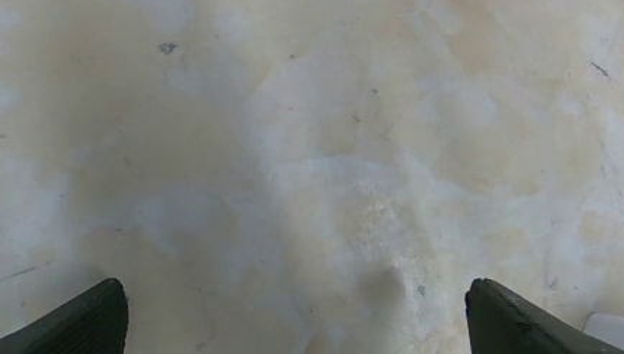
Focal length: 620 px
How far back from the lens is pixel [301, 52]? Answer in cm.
Close to 16.9 cm.
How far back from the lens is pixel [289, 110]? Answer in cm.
The depth is 16.7 cm.
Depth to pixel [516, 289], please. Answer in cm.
That's 18.0 cm.
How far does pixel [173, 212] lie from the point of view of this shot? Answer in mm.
Roughly 157 mm.
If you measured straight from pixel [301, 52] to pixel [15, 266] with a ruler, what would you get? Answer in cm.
They're about 9.1 cm apart.
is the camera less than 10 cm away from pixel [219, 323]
no
